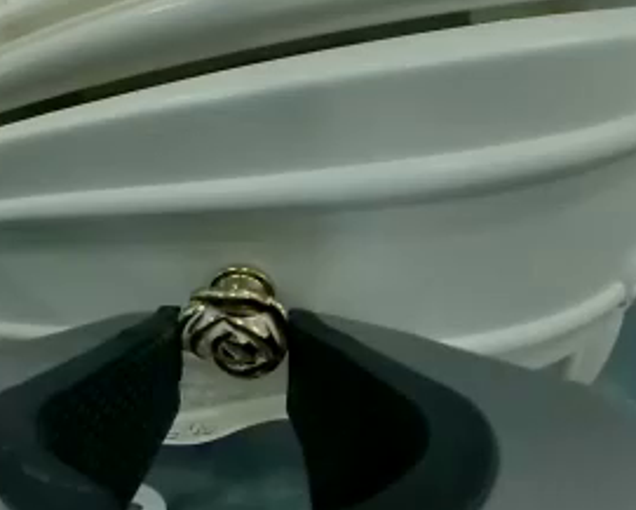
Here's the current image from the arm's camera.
(1) Tell me how far into the scene the surface at x=435, y=250 sits, measured from the camera. Use m.
Solution: 0.102
(2) Depth reading at the surface at x=400, y=250 (m)?
Solution: 0.102
(3) Estimate depth: the gold rose-shaped metal knob at x=235, y=327. Use m.
Solution: 0.101
